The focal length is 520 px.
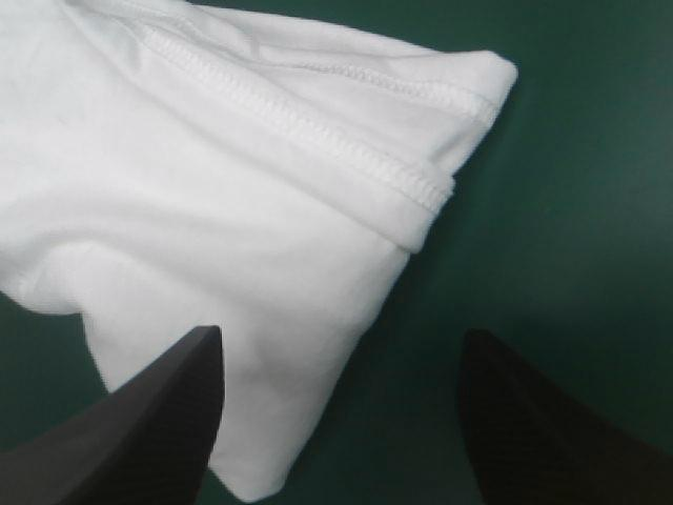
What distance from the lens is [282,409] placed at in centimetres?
15.2

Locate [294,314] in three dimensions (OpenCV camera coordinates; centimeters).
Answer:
(-1.1, 2.4, 14.7)

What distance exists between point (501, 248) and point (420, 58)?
57 millimetres

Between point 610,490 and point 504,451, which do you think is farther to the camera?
point 504,451

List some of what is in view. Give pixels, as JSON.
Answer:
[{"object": "T-shirt", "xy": [210, 189]}]

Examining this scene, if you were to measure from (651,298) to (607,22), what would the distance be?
0.068 meters

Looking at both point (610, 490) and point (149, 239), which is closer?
point (610, 490)

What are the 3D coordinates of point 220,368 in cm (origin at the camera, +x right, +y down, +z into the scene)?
(-2.6, 3.2, 11.9)

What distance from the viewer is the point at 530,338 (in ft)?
0.438

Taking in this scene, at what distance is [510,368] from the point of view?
98mm

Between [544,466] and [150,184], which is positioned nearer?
[544,466]

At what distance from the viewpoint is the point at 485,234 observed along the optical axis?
14.1 centimetres

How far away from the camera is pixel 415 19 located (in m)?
0.159

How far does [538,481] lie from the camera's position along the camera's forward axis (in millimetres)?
79

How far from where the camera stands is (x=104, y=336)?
0.560ft

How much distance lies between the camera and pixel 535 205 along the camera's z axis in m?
0.135

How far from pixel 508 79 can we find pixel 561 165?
0.026m

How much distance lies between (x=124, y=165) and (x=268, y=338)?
0.246 ft
